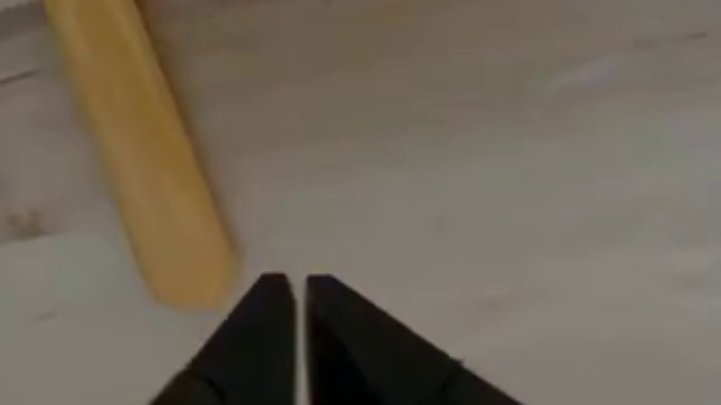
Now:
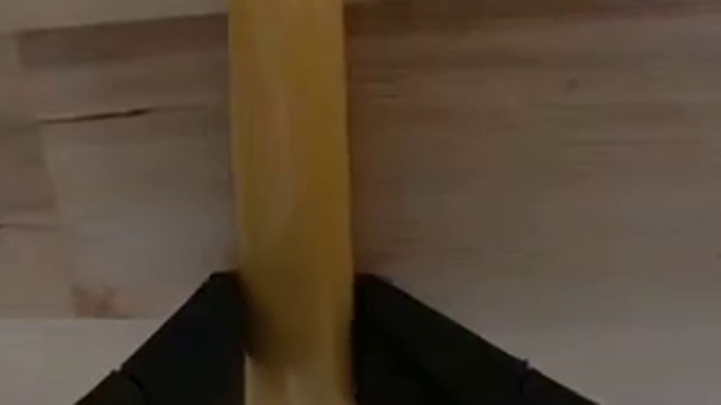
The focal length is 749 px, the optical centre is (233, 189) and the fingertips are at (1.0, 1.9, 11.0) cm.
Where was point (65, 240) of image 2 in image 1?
out of view
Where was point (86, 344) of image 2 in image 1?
[24, 265]
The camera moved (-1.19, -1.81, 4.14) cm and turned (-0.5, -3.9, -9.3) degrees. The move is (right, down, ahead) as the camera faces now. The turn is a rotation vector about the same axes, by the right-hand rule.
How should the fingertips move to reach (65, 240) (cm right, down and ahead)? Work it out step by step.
In image 1: out of view, so can't triangulate
Estimated depth ~ 11.6 cm
Right of the camera = (x - centre x) * depth / focal length = (65 - 233) * 11.6 / 749 = -2.6 cm
Down from the camera = (y - centre y) * depth / focal length = (240 - 189) * 11.6 / 749 = 0.8 cm
From the fingertips = (right, down, depth) - fingertips = (-2.6, 0.8, 11.6) - (1.0, 1.9, 11.0) = (-3.6, -1.1, 0.6) cm
Between the fingers? maybe
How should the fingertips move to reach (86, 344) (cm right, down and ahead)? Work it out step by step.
In image 1: (24, 265)
Lens distortion: small
Without the rotation = (24, 265) rotated by (0.5, 3.9, 9.3) degrees = (69, 227)
Shift in y = 227 - 344 = -117 px
Pixels from centre = 227 - 189 = 38 px
Depth = (focal length * move down - pixels from centre * move ahead) / shift = (749 * (-1.81) - 38 * 4.14) / (-117) = (-1355.69 - 157.32) / (-117) = -1513.01 / (-117) = 12.9 cm
Right of the camera = (x - centre x) * depth / focal length = (86 - 233) * 12.9 / 749 = -2.5 cm
Down from the camera = (y - centre y) * depth / focal length = (344 - 189) * 12.9 / 749 = 2.7 cm
From the fingertips = (right, down, depth) - fingertips = (-2.5, 2.7, 12.9) - (1.0, 1.9, 11.0) = (-3.5, 0.8, 1.9) cm
Between the fingers? no
